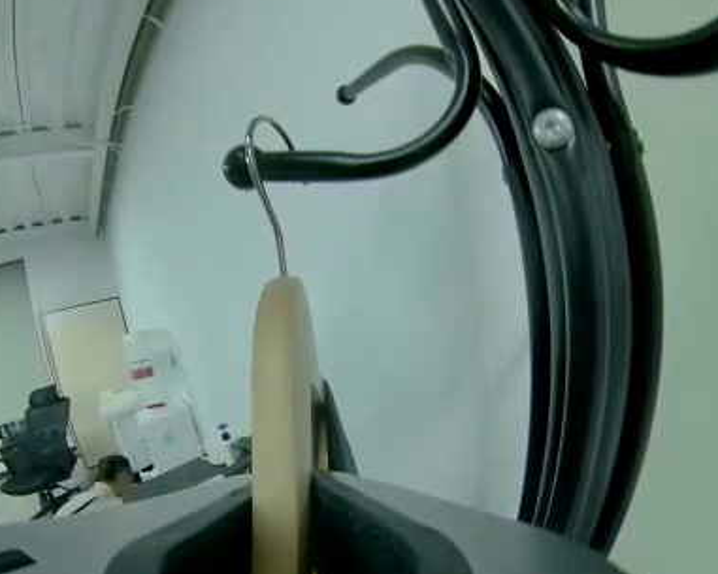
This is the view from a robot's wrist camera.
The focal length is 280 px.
Depth-wise, which is further back, the rack peg seen at [402, 153] or the spot at [200, 198]? (Use "not visible" if it's out of view.)
Answer: The spot at [200, 198]
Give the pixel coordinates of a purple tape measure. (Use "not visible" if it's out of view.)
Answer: not visible
Is it more than 100 centimetres from the camera to the spot at [423, 430]? (Y/N)
Answer: N
